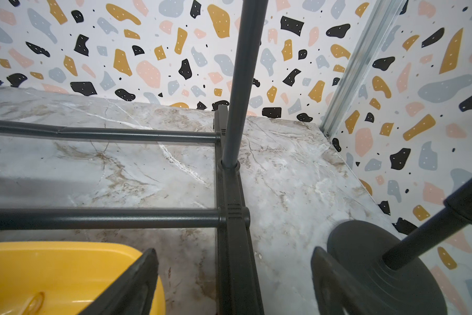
In the wrist camera frame, the gripper points at the yellow tub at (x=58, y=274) by going down.
From where the picture was taken, the yellow tub is about 13.6 cm away.
Lining my fingers up with the yellow tub takes a sideways move of 13.8 cm left.
